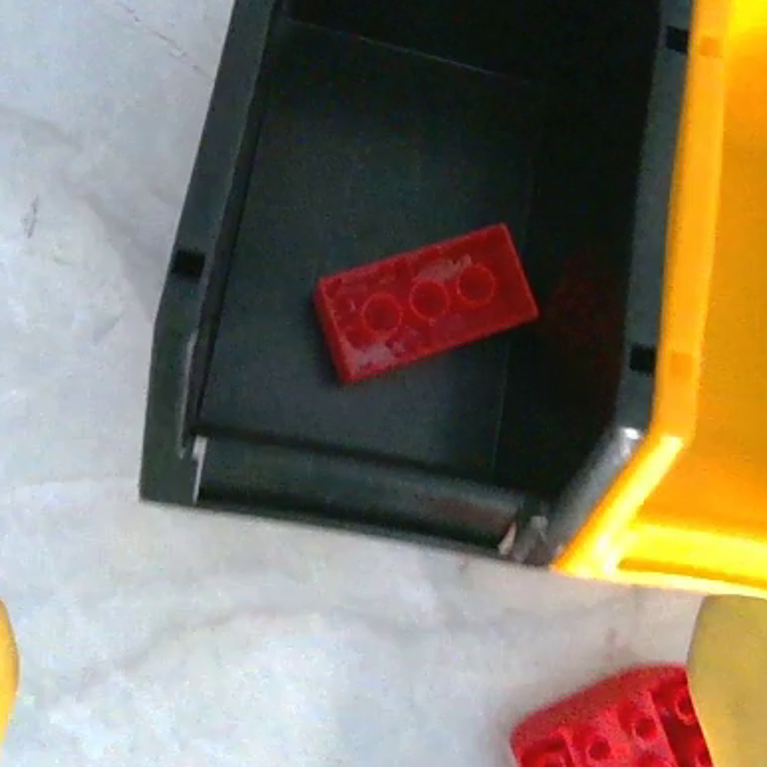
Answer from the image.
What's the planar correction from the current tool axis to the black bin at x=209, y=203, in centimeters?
Move the gripper 3.2 centimetres to the left and 2.2 centimetres up.

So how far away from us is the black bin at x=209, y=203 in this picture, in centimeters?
The black bin at x=209, y=203 sits about 18.0 centimetres away.

